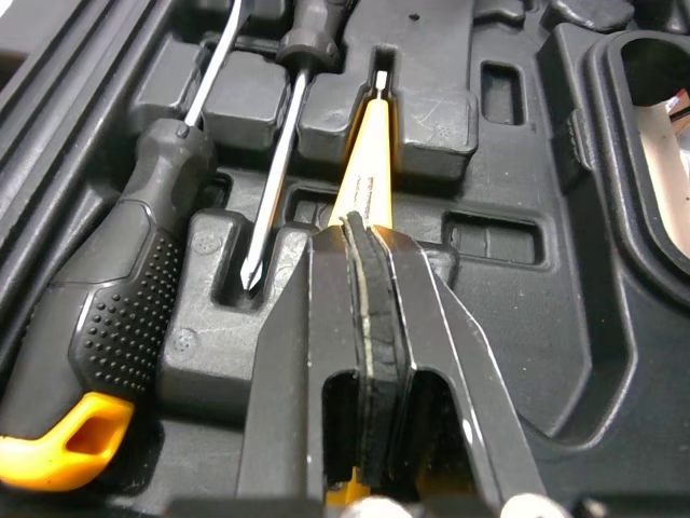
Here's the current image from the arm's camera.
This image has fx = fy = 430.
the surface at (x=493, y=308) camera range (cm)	10.4
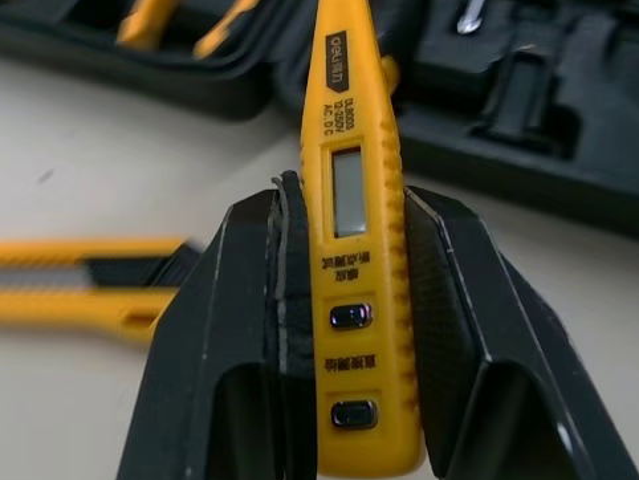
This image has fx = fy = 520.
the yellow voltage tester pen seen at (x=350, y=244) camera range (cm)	7.8
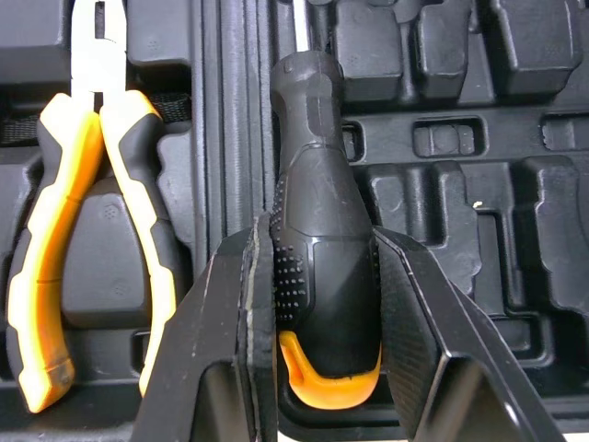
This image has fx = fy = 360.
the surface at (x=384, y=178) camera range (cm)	11.3
